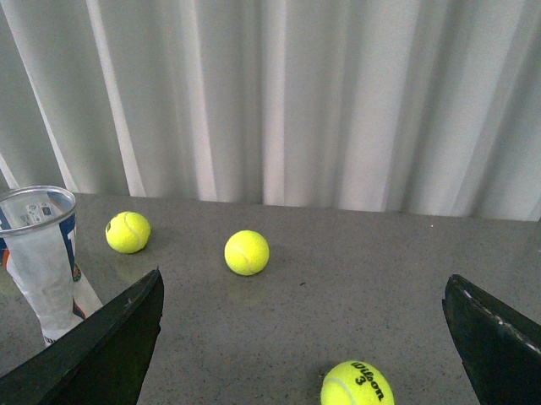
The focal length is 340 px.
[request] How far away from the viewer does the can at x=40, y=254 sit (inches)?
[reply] Estimated at 10.3 in.
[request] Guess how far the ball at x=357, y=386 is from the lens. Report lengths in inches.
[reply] 12.2 in, roughly.
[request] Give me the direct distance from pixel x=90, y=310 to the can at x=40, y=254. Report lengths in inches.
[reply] 4.0 in or so.
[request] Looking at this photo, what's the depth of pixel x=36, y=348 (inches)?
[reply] I'd estimate 16.1 in.
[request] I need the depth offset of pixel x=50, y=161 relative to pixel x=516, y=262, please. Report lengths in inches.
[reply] Approximately 7.2 in.
